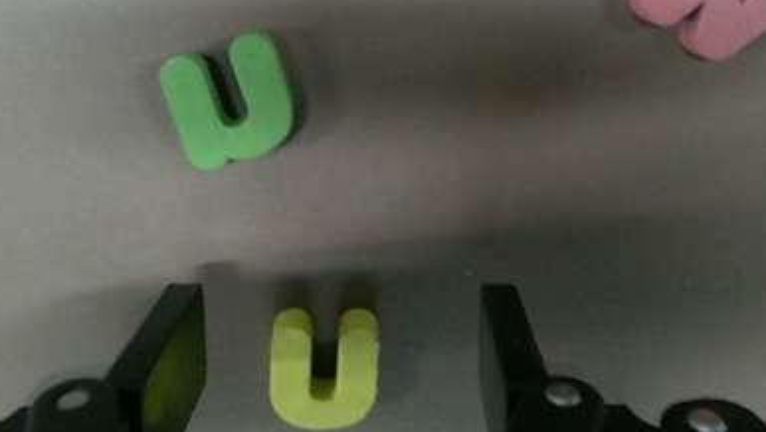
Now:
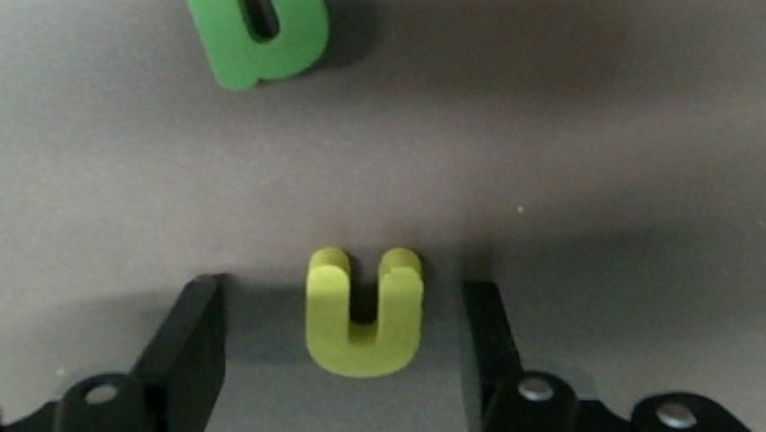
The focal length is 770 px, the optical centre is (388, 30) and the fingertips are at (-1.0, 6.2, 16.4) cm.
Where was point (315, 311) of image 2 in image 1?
[279, 370]
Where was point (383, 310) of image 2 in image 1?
[341, 367]
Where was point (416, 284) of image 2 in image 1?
[373, 344]
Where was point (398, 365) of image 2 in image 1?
[356, 418]
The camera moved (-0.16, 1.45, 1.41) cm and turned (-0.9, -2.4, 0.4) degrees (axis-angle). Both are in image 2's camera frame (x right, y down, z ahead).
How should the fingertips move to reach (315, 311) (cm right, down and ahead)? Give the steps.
Same point in image 1: (279, 370)
Lens distortion: small
Corrected for the turn = (279, 370) rotated by (0.9, 2.4, -0.4) degrees = (315, 355)
Shift in y = 355 − 311 = 44 px
Pixels from centre = 355 − 30 = 325 px
Depth = (focal length × move down − pixels from centre × move ahead) / shift = (770 × 1.45 − 325 × 1.41) / 44 = (1116.5 − 458.25) / 44 = 658.25 / 44 = 15.0 cm
Right of the camera = (x − centre x) × depth / focal length = (315 − 388) × 15.0 / 770 = -1.4 cm
Down from the camera = (y − centre y) × depth / focal length = (311 − 30) × 15.0 / 770 = 5.5 cm
Offset = (right, down, depth) − fingertips = (-1.4, 5.5, 15.0) − (-1.0, 6.2, 16.4) = (-0.4, -0.7, -1.4) cm
Between the fingers? yes
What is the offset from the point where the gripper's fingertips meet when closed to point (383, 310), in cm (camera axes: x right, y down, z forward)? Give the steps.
Same point in image 1: (341, 367)
Lens distortion: small
Corrected for the turn = (341, 367) rotated by (0.9, 2.4, -0.4) degrees = (376, 352)
Shift in y = 352 − 310 = 42 px
Pixels from centre = 352 − 30 = 322 px
Depth = (focal length × move down − pixels from centre × move ahead) / shift = (770 × 1.45 − 322 × 1.41) / 42 = (1116.5 − 454.02) / 42 = 662.48 / 42 = 15.8 cm
Right of the camera = (x − centre x) × depth / focal length = (383 − 388) × 15.8 / 770 = -0.1 cm
Down from the camera = (y − centre y) × depth / focal length = (310 − 30) × 15.8 / 770 = 5.7 cm
Offset = (right, down, depth) − fingertips = (-0.1, 5.7, 15.8) − (-1.0, 6.2, 16.4) = (0.9, -0.5, -0.6) cm
Between the fingers? yes
